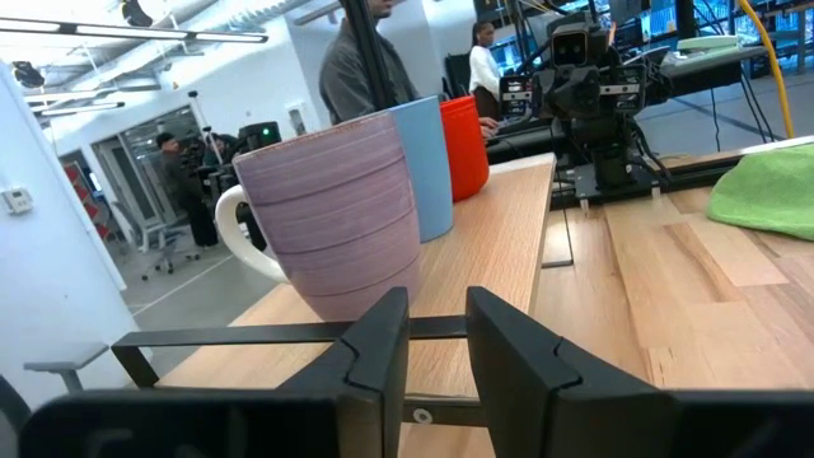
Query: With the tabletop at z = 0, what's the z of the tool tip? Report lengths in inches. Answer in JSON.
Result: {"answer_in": 7.9}
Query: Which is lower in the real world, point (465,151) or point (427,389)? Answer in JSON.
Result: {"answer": "point (427,389)"}
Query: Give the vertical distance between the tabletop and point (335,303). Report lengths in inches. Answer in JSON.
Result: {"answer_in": 6.6}
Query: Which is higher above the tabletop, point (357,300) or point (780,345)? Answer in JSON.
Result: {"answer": "point (357,300)"}
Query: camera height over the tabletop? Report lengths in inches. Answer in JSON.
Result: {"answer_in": 10.0}
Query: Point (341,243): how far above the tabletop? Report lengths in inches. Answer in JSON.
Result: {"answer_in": 7.8}
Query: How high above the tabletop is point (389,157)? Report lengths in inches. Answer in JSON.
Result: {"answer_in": 9.0}
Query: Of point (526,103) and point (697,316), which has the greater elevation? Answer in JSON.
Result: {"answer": "point (526,103)"}
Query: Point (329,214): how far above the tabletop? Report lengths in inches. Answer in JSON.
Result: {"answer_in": 8.4}
